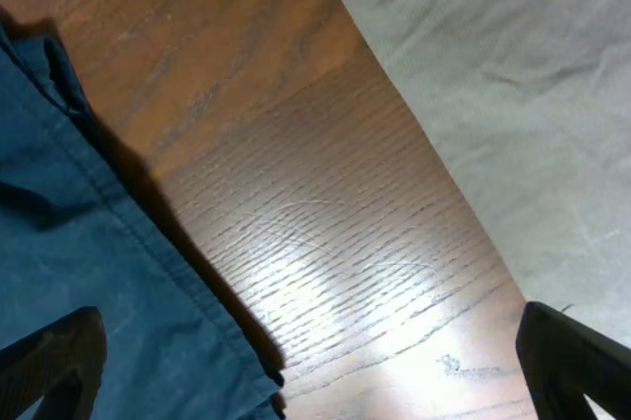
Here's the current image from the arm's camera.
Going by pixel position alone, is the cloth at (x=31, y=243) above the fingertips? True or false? true
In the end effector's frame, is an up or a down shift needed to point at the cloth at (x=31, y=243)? down
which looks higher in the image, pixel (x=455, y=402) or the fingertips the fingertips
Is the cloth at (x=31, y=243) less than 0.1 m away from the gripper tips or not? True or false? false
